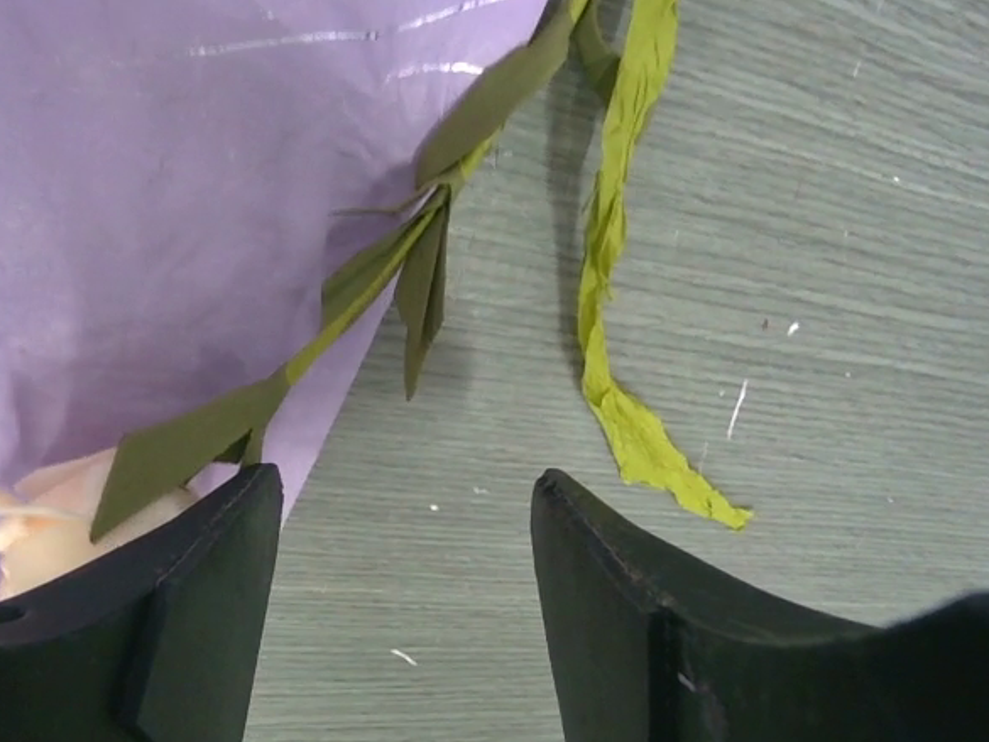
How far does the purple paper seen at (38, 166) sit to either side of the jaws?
left: 6.4 cm
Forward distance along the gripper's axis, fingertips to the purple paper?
3.2 cm
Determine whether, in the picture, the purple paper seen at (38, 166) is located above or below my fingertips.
above
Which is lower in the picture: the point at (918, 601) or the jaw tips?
the point at (918, 601)
